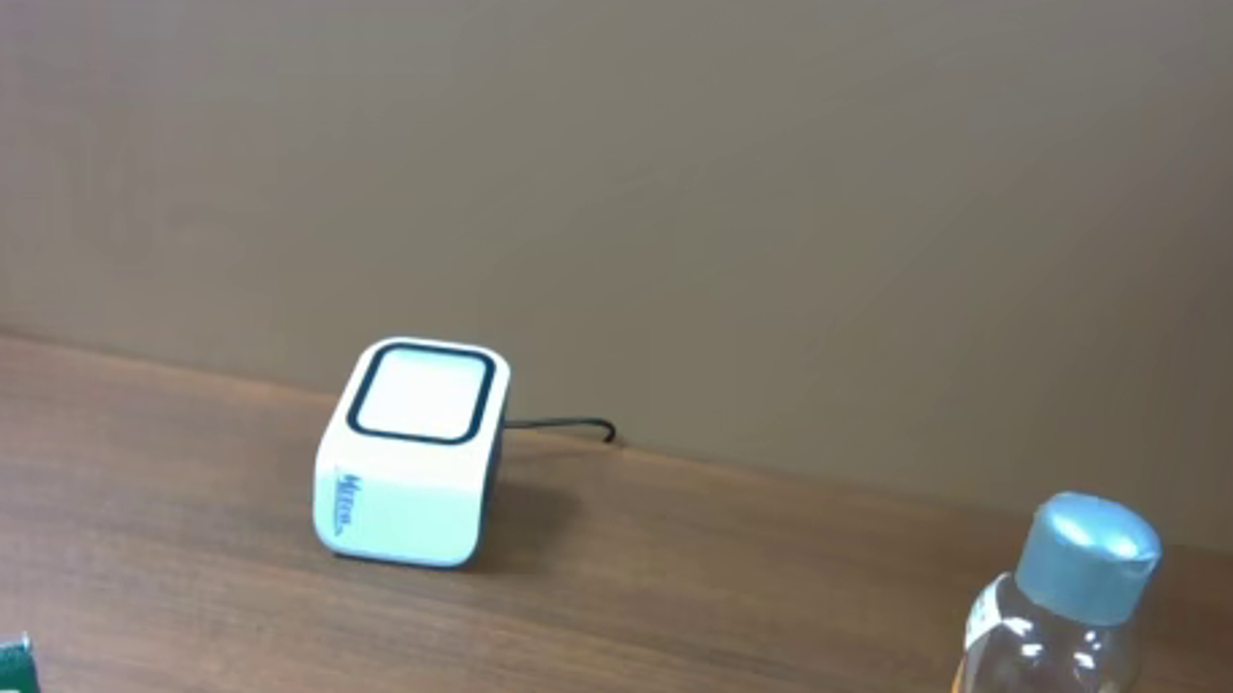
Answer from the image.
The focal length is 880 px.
<question>What's the actual width across the white barcode scanner?</question>
<answer>9.3 cm</answer>
<question>From the camera, how far is the white barcode scanner?</question>
<answer>46.0 cm</answer>
